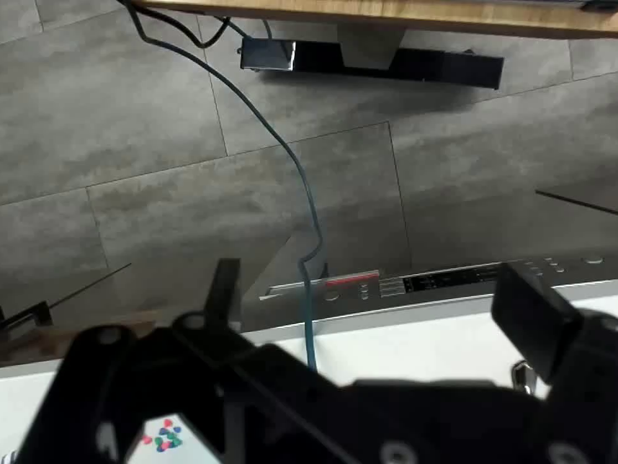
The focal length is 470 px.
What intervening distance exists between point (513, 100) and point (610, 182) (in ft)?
0.98

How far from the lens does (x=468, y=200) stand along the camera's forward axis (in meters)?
1.29

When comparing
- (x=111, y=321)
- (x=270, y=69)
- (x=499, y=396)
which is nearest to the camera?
(x=499, y=396)

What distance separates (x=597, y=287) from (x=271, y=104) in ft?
3.21

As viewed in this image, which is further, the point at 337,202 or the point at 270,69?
the point at 337,202

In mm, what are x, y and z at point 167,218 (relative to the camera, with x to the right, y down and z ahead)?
(-426, -40, 1390)

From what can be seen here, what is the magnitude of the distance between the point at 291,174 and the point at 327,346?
87.1 cm

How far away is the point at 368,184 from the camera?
4.310 ft

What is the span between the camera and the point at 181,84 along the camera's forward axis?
130.8 centimetres

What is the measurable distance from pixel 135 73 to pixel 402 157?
78.5cm

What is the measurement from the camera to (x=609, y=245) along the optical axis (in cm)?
62.7

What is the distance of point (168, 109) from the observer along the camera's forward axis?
1325 millimetres

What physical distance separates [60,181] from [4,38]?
440mm

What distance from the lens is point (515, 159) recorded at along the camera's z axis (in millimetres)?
1261

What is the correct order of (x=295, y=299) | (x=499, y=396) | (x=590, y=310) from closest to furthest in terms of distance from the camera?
(x=499, y=396), (x=590, y=310), (x=295, y=299)

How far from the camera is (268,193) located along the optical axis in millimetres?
1342

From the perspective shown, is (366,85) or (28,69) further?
(28,69)

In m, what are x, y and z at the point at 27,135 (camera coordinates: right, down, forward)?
(-0.857, -0.294, 1.387)

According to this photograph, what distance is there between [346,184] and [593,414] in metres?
1.25

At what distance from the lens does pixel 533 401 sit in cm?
9.2

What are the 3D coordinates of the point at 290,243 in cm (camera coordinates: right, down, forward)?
(-4.3, 2.7, 107.2)

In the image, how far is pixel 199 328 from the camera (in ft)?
0.37

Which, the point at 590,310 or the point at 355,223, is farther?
the point at 355,223
